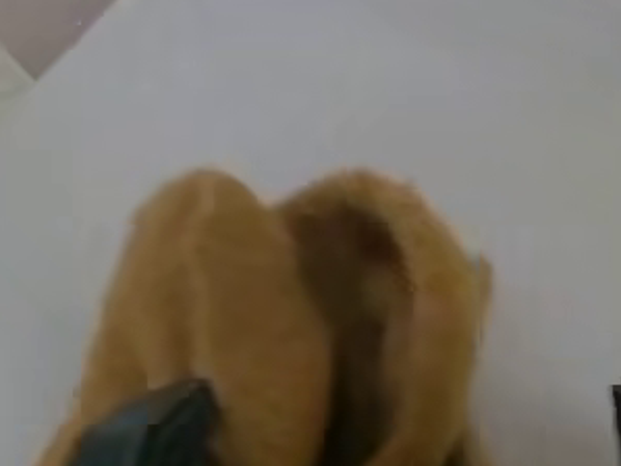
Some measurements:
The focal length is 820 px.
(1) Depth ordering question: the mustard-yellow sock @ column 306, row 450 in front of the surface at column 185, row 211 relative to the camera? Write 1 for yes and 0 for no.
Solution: 1
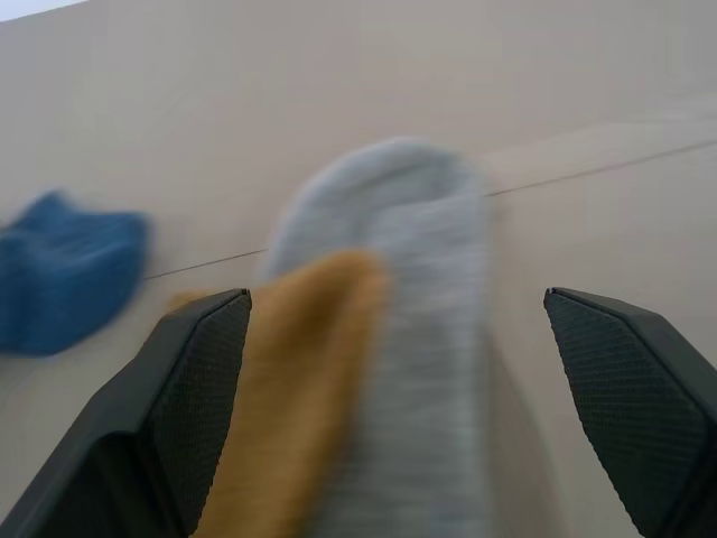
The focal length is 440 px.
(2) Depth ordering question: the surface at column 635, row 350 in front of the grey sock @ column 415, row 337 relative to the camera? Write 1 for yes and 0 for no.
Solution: 1
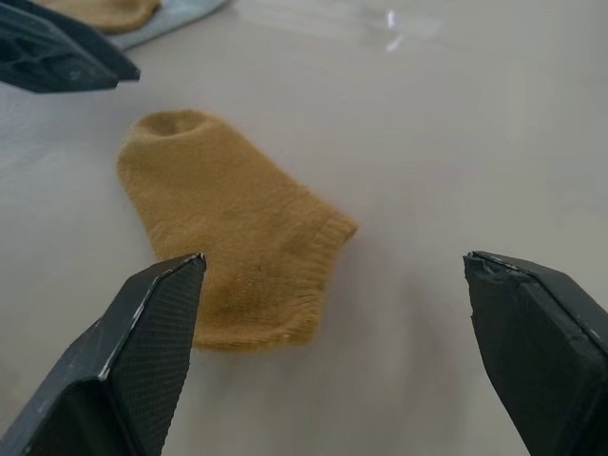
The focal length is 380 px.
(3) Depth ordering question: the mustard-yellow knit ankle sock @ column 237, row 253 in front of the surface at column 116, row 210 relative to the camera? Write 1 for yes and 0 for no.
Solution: 1
